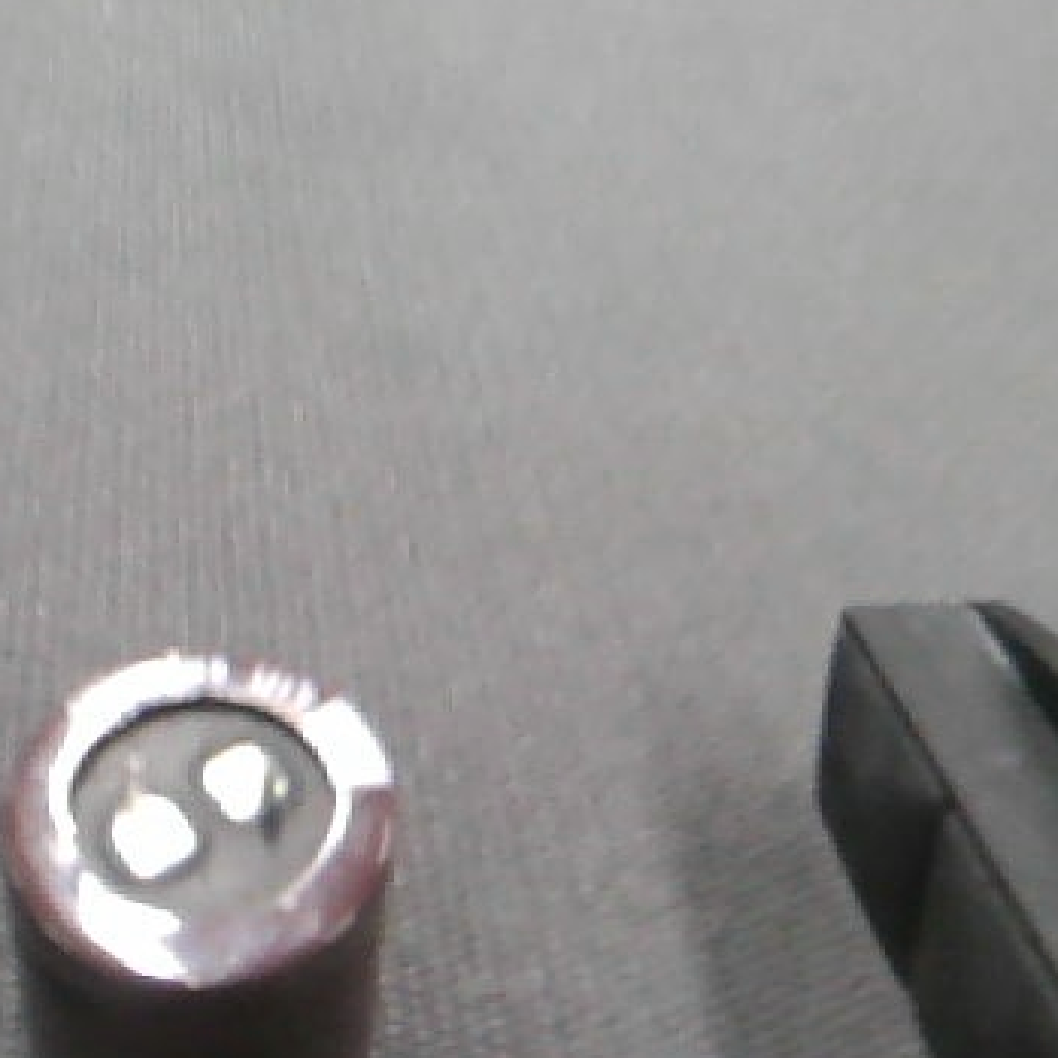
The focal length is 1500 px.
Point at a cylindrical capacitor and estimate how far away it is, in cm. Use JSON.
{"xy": [201, 804], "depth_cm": 9.2}
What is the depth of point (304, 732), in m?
0.09
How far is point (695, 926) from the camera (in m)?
0.15
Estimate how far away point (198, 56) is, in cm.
28.4
